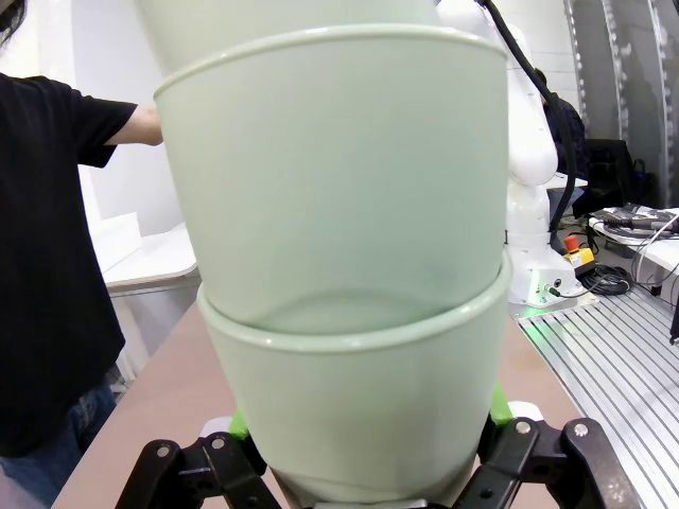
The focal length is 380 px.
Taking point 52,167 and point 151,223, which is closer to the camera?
point 52,167

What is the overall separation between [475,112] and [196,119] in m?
0.049

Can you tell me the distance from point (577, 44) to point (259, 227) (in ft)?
14.284

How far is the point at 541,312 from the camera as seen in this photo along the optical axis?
810 millimetres

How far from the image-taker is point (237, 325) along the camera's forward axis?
0.255 feet

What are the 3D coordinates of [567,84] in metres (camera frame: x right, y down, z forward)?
(2.350, -1.851, 3.237)

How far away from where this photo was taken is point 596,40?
265.0 cm

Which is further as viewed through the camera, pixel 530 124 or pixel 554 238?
pixel 554 238

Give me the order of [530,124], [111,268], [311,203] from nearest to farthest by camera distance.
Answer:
[311,203] < [530,124] < [111,268]

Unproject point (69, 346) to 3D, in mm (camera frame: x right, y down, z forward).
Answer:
(-457, 142, 521)

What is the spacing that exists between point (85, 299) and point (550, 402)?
0.727 meters

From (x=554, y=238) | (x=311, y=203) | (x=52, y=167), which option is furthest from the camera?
(x=554, y=238)

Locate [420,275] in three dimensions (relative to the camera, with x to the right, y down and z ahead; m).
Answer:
(0.014, 0.002, 0.068)

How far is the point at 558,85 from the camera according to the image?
10.670 feet

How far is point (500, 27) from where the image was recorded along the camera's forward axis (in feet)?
1.927

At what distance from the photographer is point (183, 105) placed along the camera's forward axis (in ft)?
0.201

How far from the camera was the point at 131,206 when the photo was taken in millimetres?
2102

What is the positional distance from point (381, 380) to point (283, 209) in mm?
37

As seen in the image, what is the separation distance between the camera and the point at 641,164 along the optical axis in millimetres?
2516

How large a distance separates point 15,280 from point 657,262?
1.315 metres

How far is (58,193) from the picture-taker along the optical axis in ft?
1.704

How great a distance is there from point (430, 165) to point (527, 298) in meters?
0.885
